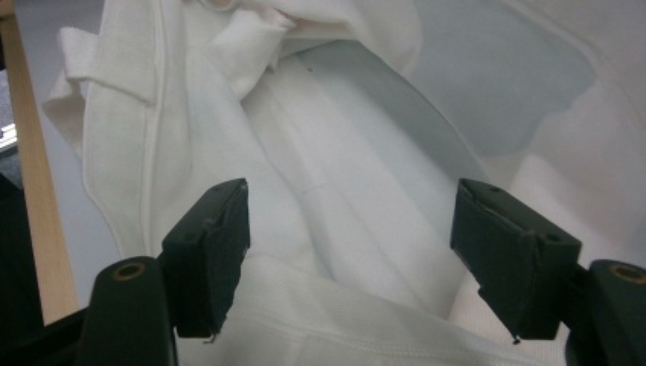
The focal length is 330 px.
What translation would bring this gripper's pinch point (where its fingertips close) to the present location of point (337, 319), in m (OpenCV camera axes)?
(-0.004, 0.041, 0.003)

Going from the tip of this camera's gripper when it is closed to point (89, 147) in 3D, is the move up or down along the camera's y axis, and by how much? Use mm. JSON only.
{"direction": "up", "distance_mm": 21}

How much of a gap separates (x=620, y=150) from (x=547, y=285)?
0.103 m

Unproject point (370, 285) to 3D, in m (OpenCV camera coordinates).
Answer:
(0.027, 0.058, 0.186)

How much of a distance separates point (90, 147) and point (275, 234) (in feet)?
0.307

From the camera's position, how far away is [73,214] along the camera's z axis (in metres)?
0.227

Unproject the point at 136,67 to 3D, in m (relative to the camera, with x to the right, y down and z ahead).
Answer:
(-0.092, -0.057, 0.162)

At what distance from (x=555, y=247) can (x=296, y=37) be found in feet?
0.705

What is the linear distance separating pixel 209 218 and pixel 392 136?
178mm

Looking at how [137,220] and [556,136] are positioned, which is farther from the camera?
[556,136]

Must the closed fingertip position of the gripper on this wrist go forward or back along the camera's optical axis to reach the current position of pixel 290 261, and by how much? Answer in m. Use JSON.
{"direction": "forward", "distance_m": 0.064}

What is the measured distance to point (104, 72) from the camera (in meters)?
0.147

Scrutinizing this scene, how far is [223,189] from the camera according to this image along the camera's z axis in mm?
95

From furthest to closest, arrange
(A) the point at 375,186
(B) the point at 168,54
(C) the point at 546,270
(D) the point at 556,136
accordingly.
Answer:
1. (A) the point at 375,186
2. (B) the point at 168,54
3. (D) the point at 556,136
4. (C) the point at 546,270

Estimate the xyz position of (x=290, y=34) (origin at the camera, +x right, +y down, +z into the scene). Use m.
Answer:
(-0.022, -0.103, 0.230)

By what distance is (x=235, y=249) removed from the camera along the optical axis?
0.089 m

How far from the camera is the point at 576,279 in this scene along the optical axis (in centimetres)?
6.7

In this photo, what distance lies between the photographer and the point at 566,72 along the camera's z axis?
15.7cm

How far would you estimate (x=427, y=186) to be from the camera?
21.4cm

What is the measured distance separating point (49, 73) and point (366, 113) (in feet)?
0.925

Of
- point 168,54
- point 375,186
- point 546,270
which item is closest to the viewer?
point 546,270

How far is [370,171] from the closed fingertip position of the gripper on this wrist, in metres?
0.113

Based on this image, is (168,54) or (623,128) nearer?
(623,128)

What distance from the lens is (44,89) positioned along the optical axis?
11.19 inches

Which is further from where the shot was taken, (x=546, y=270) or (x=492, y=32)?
(x=492, y=32)

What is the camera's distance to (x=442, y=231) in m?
0.200

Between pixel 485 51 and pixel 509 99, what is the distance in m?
0.031
